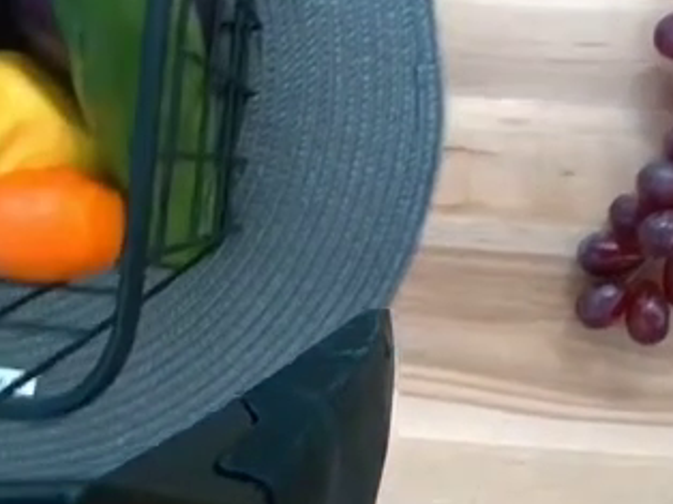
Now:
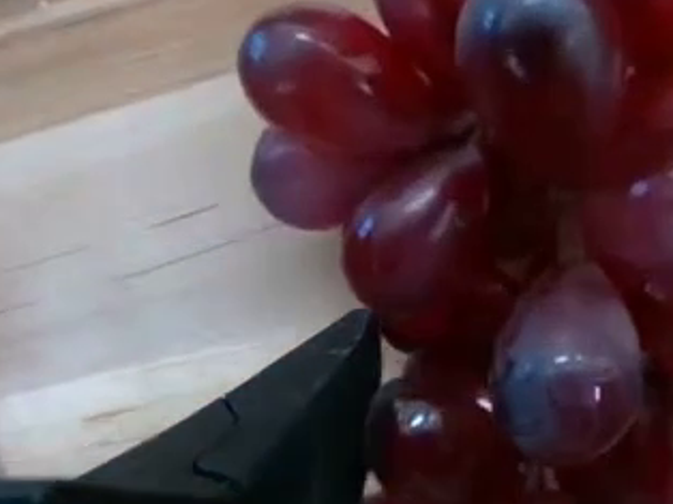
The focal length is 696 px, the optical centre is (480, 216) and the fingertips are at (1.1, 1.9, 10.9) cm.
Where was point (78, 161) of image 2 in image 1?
[553, 5]
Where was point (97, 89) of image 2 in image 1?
out of view
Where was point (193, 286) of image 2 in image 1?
[580, 75]
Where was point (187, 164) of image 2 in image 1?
[602, 22]
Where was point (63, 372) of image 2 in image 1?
[500, 93]
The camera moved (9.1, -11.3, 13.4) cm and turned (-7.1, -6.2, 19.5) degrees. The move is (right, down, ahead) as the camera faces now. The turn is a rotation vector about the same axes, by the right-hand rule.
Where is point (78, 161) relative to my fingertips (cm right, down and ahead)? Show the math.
In image 1: (553, 5)
Lens distortion: small
Without the rotation = (553, 5) rotated by (7.1, 6.2, -19.5) degrees = (539, -121)
Parallax in x = 539 - 78 = 461 px
Pixels from centre = 539 - 480 = 59 px
Depth = (focal length · move right - pixels from centre · move ahead) / parallax = (696 · 9.1 - 59 · 13.4) / 461 = (6333.6 - 790.6) / 461 = 5543 / 461 = 12.0 cm
Right of the camera = (x - centre x) · depth / focal length = (78 - 480) · 12.0 / 696 = -6.9 cm
Down from the camera = (y - centre y) · depth / focal length = (161 - 216) · 12.0 / 696 = -0.9 cm
From the fingertips = (right, down, depth) - fingertips = (-6.9, -0.9, 12.0) - (1.1, 1.9, 10.9) = (-8.0, -2.8, 1.1) cm
Would closing now pinch that exact spot? no
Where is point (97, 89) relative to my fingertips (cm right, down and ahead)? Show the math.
In image 1: out of view, so can't triangulate
Estimated depth ≈ 11.6 cm
Right of the camera = (x - centre x) · depth / focal length = (97 - 480) · 11.6 / 696 = -6.4 cm
Down from the camera = (y - centre y) · depth / focal length = (89 - 216) · 11.6 / 696 = -2.1 cm
From the fingertips = (right, down, depth) - fingertips = (-6.4, -2.1, 11.6) - (1.1, 1.9, 10.9) = (-7.5, -4.0, 0.7) cm
Would closing now pinch that exact spot? no
